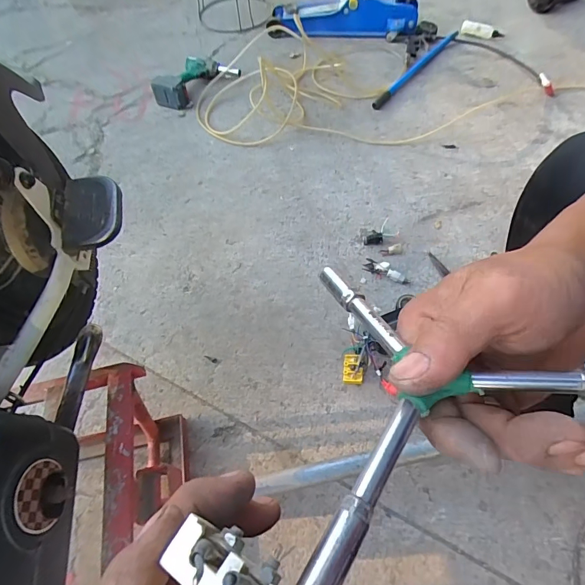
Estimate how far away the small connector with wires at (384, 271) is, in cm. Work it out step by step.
Edge pixels: (363, 264), (409, 282)
Physical span parallel to the image plane ≈ 10.9 cm
Span in pixels = √((409 − 363)² + (282 − 264)²) = 49 px
Focal length ≈ 390 px
Depth = focal length × physical span / span in pixels = 390 × 10.9 / 49 = 86.8 cm
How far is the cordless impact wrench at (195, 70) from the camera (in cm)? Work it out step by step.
Edge pixels: (150, 85), (240, 71)
Physical span parallel to the image plane ≈ 30.1 cm
Span in pixels = √((240 − 150)² + (85 − 71)²) = 91 px
Depth = focal length × physical span / span in pixels = 390 × 30.1 / 91 = 129.0 cm
